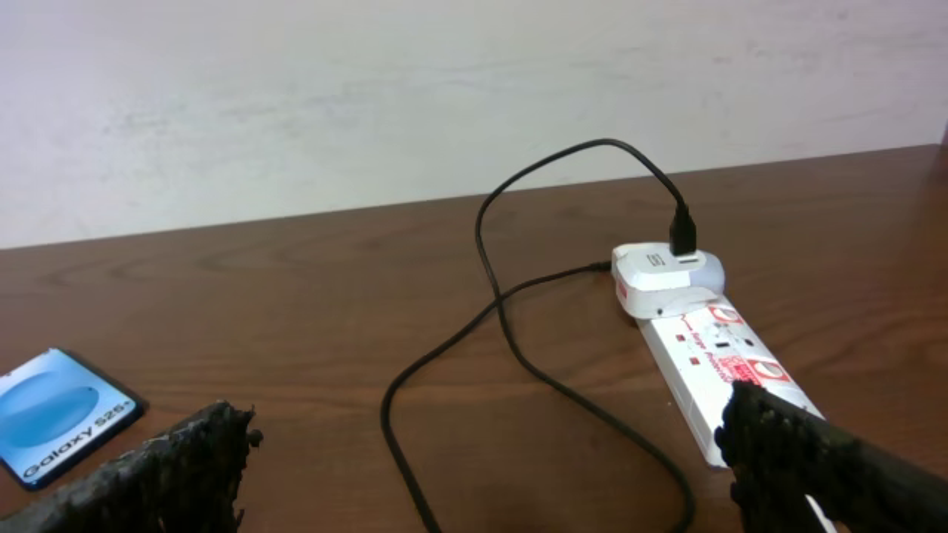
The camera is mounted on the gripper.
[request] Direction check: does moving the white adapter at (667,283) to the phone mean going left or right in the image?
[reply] Left.
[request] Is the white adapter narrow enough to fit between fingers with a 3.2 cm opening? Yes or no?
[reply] No.
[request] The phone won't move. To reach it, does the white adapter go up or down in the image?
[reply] Down.
